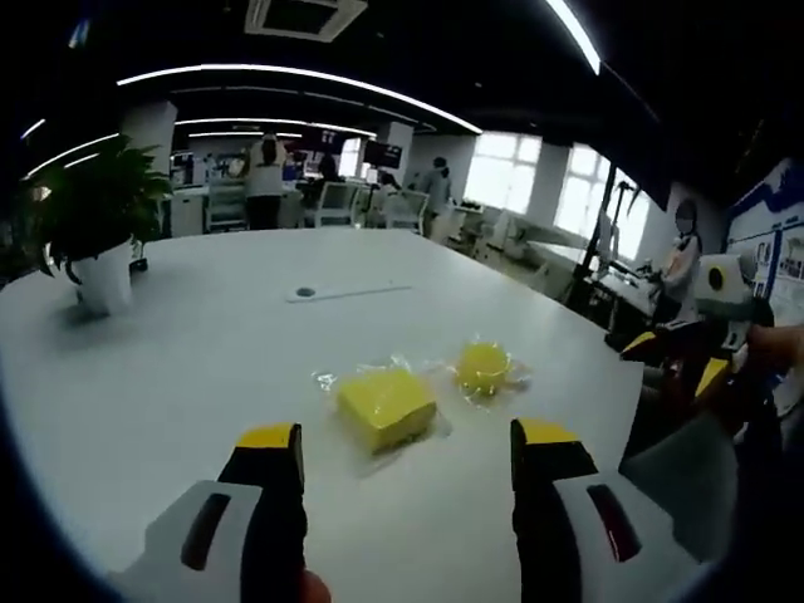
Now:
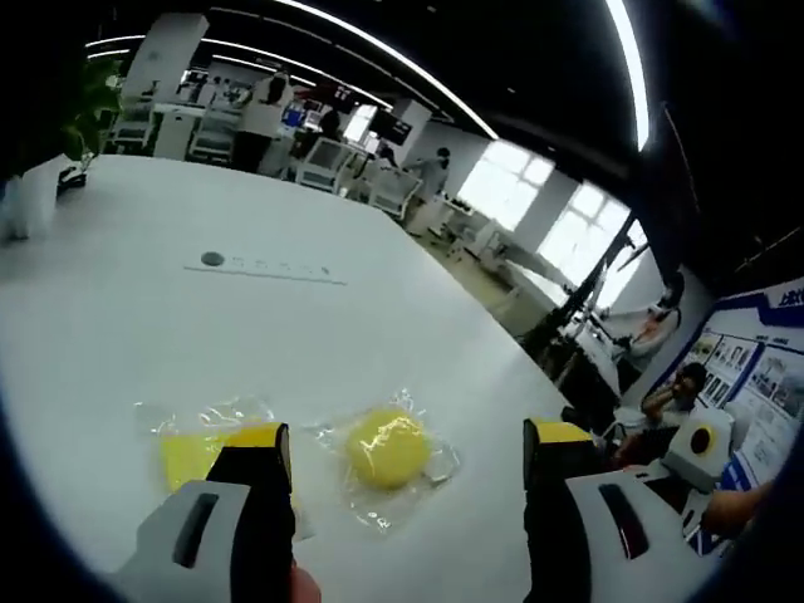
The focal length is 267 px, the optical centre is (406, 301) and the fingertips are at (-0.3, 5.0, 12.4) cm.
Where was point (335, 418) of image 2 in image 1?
[444, 358]
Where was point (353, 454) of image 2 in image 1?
[464, 372]
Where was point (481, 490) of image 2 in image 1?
[555, 391]
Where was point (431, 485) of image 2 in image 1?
[518, 390]
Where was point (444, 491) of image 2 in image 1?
[527, 393]
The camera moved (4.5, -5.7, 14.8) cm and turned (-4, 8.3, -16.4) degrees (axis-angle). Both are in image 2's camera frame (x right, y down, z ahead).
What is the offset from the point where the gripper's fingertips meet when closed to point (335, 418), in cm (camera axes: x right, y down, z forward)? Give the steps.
In image 1: (444, 358)
Lens distortion: too large to triangulate
Estimated depth ≈ 25.4 cm
Right of the camera ≈ -7.5 cm
Down from the camera ≈ 12.3 cm
From the fingertips = (right, down, depth) - fingertips = (-7.5, 12.3, 25.4) - (-0.3, 5.0, 12.4) = (-7.2, 7.3, 13.0) cm
If I closed now, would that point be between the fingertips? no
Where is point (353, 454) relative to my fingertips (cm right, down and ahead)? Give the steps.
In image 1: (464, 372)
Lens distortion: too large to triangulate
Estimated depth ≈ 20.5 cm
Right of the camera ≈ -4.7 cm
Down from the camera ≈ 13.6 cm
From the fingertips = (right, down, depth) - fingertips = (-4.7, 13.6, 20.5) - (-0.3, 5.0, 12.4) = (-4.4, 8.6, 8.1) cm
If I closed now, would that point be between the fingertips? no
